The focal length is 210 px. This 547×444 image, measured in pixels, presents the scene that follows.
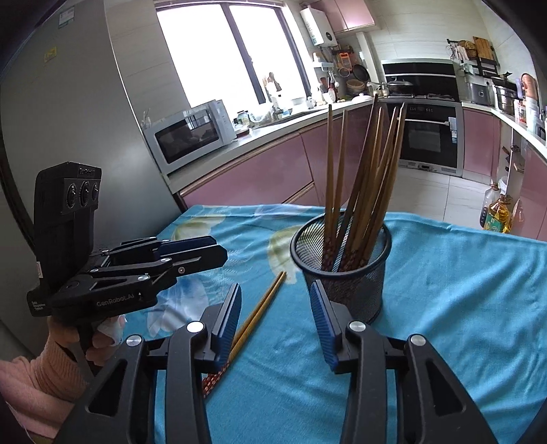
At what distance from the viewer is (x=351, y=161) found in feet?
4.925

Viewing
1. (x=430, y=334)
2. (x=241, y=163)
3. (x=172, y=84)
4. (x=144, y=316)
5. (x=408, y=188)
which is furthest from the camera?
(x=408, y=188)

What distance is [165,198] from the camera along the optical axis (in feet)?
1.968

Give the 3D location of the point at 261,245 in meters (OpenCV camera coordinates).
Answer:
(-0.022, 0.015, 0.364)

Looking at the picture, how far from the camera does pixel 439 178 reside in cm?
156.5

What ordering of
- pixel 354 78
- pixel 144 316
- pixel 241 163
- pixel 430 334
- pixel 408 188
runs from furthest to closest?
pixel 354 78 > pixel 408 188 > pixel 241 163 > pixel 144 316 > pixel 430 334

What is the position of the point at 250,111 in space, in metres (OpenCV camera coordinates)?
(-0.185, -0.974, 1.416)

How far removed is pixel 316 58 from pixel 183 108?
5.153 feet

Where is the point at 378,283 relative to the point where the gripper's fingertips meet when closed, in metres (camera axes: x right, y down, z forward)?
(0.089, 0.004, 0.035)

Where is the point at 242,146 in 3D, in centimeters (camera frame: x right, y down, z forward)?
(-14.0, -38.9, 84.4)

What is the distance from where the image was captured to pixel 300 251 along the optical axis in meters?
0.190

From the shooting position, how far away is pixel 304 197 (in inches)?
47.14

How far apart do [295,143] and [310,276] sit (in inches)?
40.79

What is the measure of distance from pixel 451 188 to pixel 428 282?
1.944 m

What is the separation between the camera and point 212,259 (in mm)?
159

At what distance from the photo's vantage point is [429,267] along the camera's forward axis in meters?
0.213

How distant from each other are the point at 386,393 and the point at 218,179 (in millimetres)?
856

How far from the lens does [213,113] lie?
2.712ft

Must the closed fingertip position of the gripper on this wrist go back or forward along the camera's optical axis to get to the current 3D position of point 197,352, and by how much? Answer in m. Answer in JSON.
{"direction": "back", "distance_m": 0.061}

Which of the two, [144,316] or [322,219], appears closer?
[322,219]

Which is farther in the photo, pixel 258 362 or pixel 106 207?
pixel 106 207

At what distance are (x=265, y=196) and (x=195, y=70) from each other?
3.843 ft

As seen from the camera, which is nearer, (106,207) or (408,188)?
(106,207)

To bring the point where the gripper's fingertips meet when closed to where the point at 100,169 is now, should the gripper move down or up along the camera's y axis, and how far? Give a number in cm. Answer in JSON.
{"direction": "up", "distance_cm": 10.0}

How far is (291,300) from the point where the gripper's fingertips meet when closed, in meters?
0.136

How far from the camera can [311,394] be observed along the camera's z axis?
0.153 meters

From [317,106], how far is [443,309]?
2.177 metres
